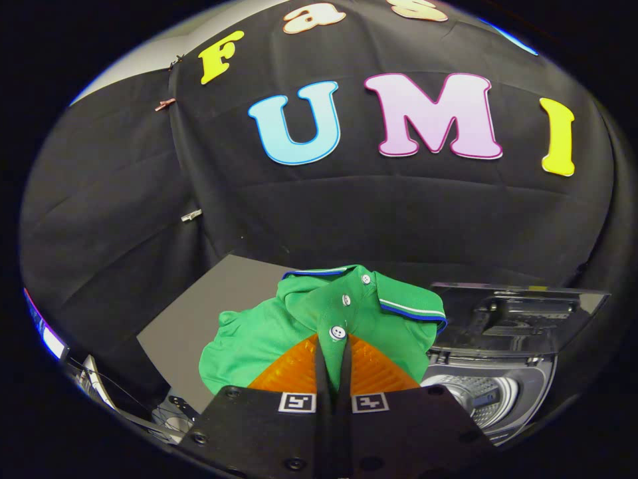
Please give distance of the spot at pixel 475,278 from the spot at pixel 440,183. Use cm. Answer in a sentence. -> Taking depth into account, the spot at pixel 475,278 and the spot at pixel 440,183 are 47.2 centimetres apart.
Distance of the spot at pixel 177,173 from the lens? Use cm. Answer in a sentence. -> The z-distance from the camera to the spot at pixel 177,173 is 102.3 centimetres.
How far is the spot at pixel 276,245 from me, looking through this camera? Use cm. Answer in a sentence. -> The spot at pixel 276,245 lies at roughly 111.0 centimetres from the camera.
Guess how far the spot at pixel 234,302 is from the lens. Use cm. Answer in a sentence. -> Relative to the camera, the spot at pixel 234,302 sits at a depth of 37.5 centimetres.
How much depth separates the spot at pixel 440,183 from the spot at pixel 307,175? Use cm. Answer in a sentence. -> The spot at pixel 307,175 sits deeper in the scene than the spot at pixel 440,183, by 20.9 centimetres.
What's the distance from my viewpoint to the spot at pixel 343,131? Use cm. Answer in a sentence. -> The depth of the spot at pixel 343,131 is 63.2 centimetres.
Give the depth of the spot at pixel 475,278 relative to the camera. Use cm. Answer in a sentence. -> The spot at pixel 475,278 is at a depth of 70.1 centimetres.
